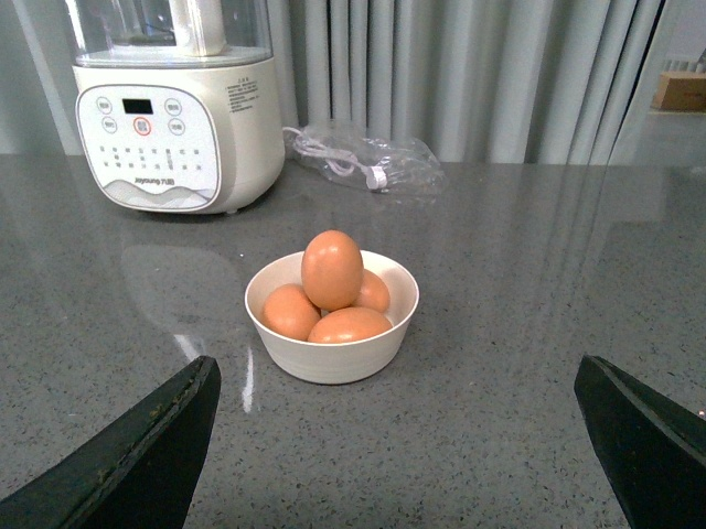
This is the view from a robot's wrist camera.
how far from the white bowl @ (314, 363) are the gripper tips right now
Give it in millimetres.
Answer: 176
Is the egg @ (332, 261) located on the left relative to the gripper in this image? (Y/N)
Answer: Y.
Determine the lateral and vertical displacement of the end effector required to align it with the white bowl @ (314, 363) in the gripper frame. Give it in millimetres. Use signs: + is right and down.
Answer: (-32, 115)
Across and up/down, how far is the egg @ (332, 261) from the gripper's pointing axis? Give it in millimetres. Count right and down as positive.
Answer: (-22, 67)
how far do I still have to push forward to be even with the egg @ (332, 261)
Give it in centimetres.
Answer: 17.1
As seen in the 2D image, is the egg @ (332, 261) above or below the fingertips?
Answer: Above.
